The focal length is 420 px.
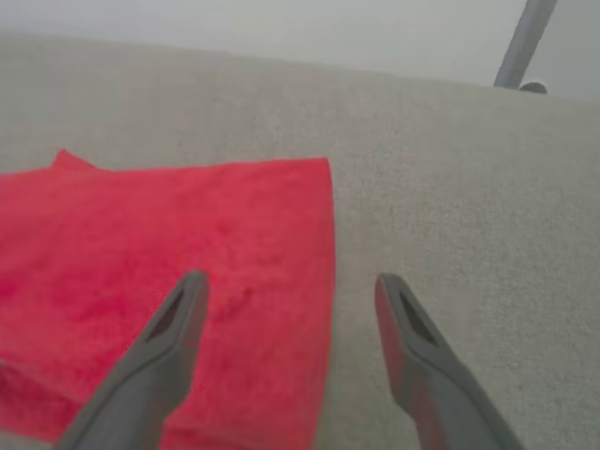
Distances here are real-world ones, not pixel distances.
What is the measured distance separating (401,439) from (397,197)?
14.7cm

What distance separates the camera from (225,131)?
0.32 m

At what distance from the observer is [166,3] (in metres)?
0.57

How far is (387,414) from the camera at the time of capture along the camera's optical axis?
0.20 meters

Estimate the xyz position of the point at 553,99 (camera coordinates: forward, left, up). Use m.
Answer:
(0.395, -0.235, 0.117)

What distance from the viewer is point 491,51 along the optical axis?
56.5 centimetres

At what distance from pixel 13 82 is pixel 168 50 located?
5.46 inches

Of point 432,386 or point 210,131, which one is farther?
point 210,131

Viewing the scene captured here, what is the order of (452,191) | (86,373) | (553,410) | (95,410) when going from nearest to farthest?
(95,410) → (86,373) → (553,410) → (452,191)

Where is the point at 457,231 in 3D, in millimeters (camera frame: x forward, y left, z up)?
(270, -98, -4)

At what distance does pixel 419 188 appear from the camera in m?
0.29

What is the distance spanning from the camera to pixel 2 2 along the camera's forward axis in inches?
23.74

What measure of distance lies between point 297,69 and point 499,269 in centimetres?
24.8

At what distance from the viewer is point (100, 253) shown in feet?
0.60

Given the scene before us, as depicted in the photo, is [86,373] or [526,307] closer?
[86,373]

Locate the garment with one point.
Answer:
(98, 288)

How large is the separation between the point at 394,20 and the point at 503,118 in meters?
0.27

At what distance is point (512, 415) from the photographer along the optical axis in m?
0.20
